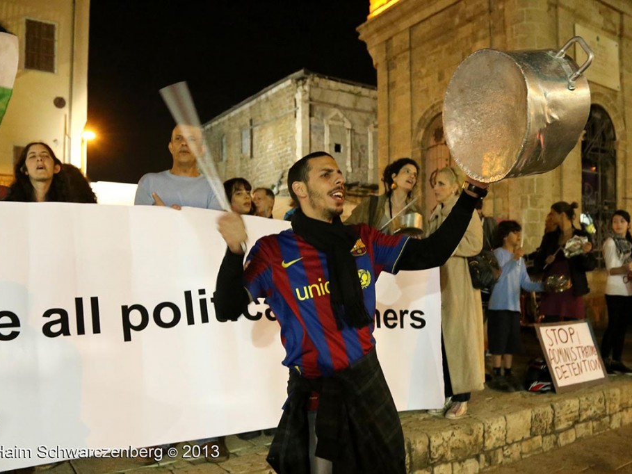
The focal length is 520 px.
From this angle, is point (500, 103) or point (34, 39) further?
point (34, 39)

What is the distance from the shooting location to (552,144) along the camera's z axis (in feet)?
6.89

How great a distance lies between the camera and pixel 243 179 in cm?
517

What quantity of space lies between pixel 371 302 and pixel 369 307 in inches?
1.0

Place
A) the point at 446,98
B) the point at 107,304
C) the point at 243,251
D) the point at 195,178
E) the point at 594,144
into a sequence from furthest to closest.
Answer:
the point at 594,144, the point at 195,178, the point at 107,304, the point at 446,98, the point at 243,251

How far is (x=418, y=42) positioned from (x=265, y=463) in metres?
11.8

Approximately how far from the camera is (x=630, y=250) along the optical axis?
5.82 meters

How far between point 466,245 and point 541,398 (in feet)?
5.75

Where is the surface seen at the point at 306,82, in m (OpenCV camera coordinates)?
(-0.52, -8.33, 27.87)

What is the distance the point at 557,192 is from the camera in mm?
10527

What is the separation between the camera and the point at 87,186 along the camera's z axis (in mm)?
3763

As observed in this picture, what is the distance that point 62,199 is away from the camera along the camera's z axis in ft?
11.7

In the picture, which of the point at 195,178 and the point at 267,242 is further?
the point at 195,178

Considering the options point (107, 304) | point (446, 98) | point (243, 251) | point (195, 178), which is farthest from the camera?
point (195, 178)

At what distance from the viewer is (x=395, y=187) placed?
426 cm

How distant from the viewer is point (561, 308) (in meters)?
5.70

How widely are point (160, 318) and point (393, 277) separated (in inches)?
71.8

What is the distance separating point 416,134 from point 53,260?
10.8 metres

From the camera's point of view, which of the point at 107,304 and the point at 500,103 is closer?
the point at 500,103

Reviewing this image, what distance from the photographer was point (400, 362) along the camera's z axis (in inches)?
159

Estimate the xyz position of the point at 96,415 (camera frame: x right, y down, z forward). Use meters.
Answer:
(-1.25, 1.02, 2.97)

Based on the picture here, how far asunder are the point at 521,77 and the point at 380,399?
56.2 inches

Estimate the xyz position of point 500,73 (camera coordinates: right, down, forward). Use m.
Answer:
(0.80, -0.70, 2.21)
